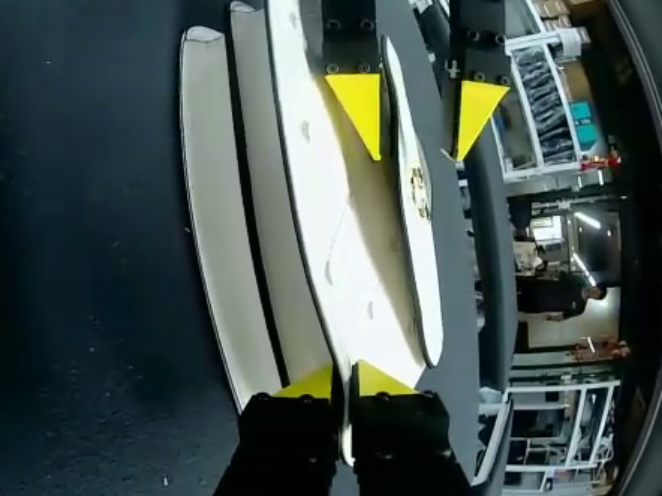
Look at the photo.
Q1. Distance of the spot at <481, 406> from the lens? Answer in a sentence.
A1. The z-distance from the camera to the spot at <481, 406> is 150 centimetres.

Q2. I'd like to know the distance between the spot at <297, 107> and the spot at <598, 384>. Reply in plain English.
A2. Straight-line distance, the spot at <297, 107> to the spot at <598, 384>: 341 centimetres.

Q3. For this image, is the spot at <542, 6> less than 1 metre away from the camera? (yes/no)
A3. No

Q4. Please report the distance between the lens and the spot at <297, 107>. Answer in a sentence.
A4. The distance between the lens and the spot at <297, 107> is 10 centimetres.

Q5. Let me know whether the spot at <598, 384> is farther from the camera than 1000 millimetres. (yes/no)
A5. Yes

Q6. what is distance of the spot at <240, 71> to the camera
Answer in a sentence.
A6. From the lens, the spot at <240, 71> is about 13 centimetres away.

